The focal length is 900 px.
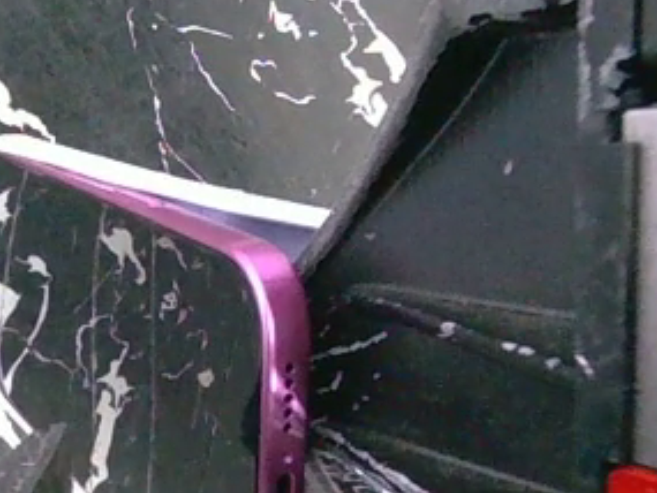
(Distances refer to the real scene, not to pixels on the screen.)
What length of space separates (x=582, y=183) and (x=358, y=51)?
9.30 inches

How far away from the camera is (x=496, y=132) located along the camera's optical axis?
0.105m

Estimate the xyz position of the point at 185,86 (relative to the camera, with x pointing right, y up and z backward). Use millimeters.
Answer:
(-44, 49, -280)

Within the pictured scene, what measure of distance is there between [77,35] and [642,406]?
0.756ft

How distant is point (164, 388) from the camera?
14.8cm

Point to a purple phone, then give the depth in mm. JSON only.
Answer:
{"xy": [148, 383], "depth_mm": 154}

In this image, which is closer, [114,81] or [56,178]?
[56,178]

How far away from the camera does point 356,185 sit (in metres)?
0.121

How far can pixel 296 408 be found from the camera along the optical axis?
5.02 inches

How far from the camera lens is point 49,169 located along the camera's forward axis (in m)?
0.187

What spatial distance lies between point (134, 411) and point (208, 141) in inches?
5.41

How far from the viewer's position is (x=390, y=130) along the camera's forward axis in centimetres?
11.3

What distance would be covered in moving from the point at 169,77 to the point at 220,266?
0.161m

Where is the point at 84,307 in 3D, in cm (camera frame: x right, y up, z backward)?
(-4.8, -1.2, -17.4)

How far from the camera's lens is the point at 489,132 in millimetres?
105

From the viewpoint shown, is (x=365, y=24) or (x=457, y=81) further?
(x=365, y=24)

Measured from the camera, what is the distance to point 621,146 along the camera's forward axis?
0.072 m

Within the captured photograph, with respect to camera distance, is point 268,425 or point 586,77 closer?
point 586,77
